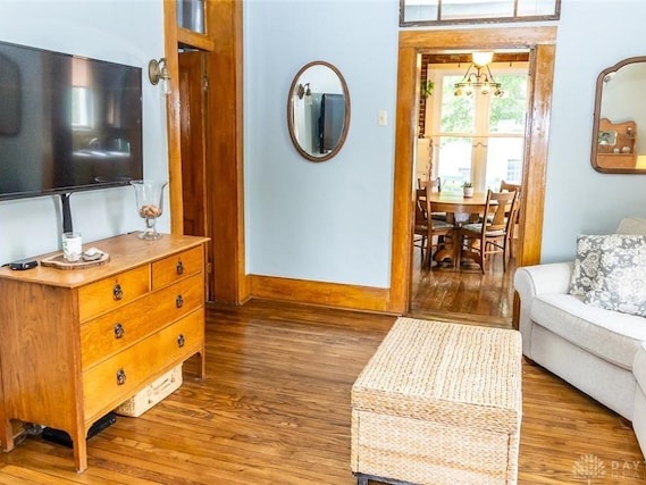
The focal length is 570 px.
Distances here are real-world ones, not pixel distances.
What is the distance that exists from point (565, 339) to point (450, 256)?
9.83ft

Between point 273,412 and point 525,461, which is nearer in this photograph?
point 525,461

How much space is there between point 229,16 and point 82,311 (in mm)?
2685

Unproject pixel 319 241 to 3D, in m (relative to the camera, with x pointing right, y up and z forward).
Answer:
(-0.03, 0.01, 4.38)

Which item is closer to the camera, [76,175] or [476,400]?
[476,400]

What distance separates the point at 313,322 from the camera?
13.4 feet

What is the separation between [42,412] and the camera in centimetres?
229

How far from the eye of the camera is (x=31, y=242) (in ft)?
8.20

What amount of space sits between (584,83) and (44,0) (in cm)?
309

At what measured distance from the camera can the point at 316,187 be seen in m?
4.33

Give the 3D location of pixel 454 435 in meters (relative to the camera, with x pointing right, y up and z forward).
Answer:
(0.46, -0.67, 1.97)

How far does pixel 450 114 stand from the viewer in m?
8.03

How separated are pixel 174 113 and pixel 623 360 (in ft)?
9.09

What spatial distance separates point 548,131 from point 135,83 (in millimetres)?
2572

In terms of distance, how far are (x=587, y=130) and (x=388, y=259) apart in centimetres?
159

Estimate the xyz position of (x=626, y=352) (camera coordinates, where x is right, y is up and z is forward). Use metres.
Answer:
(1.40, -0.51, 2.60)

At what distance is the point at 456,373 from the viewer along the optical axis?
6.94ft

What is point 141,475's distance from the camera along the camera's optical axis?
2.26 meters

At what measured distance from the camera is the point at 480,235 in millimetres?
5659

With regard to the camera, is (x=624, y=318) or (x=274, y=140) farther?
(x=274, y=140)

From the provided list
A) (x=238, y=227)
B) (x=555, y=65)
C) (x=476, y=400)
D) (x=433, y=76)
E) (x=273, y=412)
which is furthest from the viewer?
(x=433, y=76)

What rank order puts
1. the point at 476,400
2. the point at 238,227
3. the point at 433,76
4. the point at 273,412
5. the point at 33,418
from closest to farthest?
the point at 476,400 < the point at 33,418 < the point at 273,412 < the point at 238,227 < the point at 433,76

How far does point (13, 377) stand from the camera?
231 cm
